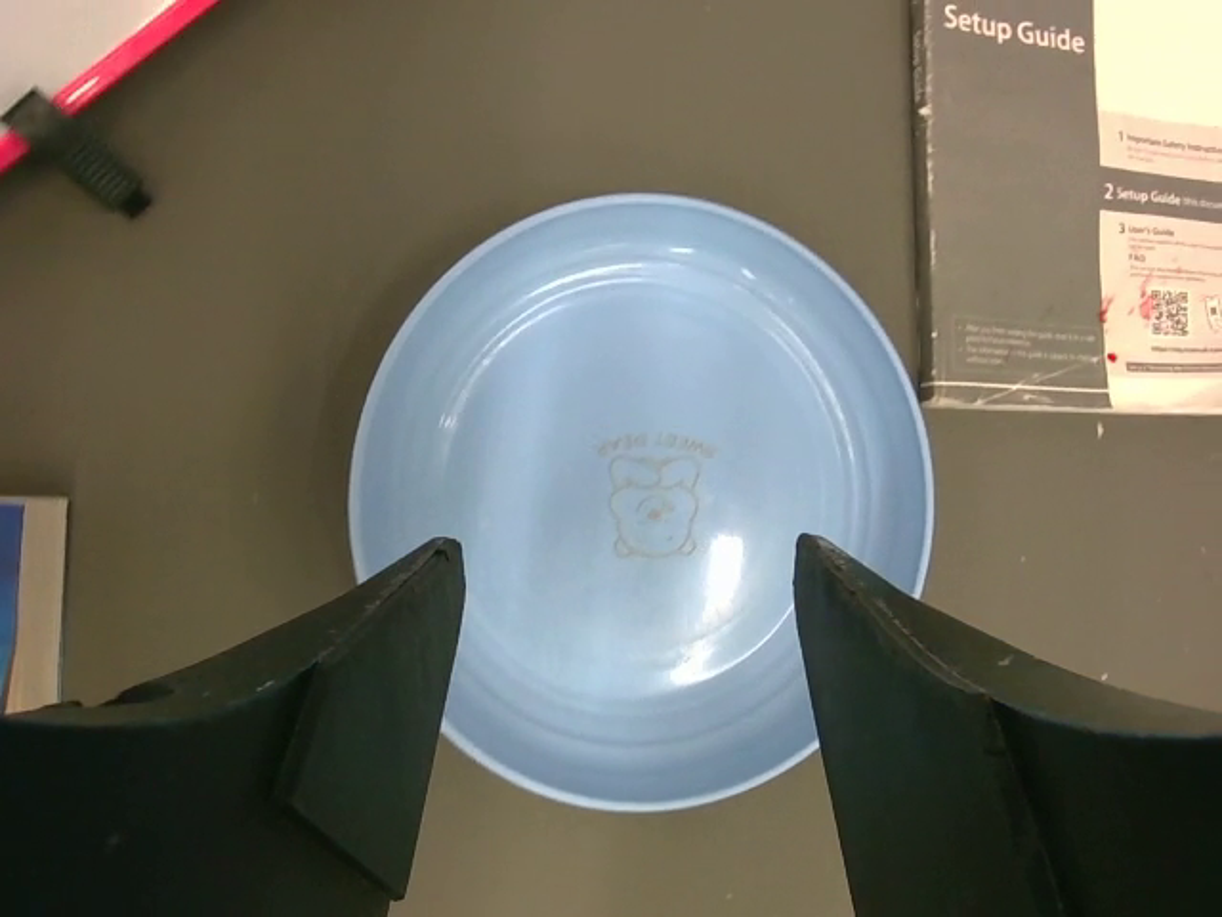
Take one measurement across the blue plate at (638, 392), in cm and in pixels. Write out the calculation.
True span: about 19.7 cm
Opposite edges: (468, 754), (799, 245)
Span in the image = sqrt((799 - 468)^2 + (754 - 245)^2) = 607 px
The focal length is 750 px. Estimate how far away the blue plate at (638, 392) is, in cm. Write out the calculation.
Distance = focal length * true span / span in the image = 750 * 19.7 / 607 = 24.3 cm
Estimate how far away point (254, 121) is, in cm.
24.0
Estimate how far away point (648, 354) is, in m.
0.263
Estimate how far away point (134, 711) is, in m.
0.065
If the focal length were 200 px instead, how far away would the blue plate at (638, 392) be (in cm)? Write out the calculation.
Distance = focal length * true span / span in the image = 200 * 19.7 / 607 = 6.5 cm
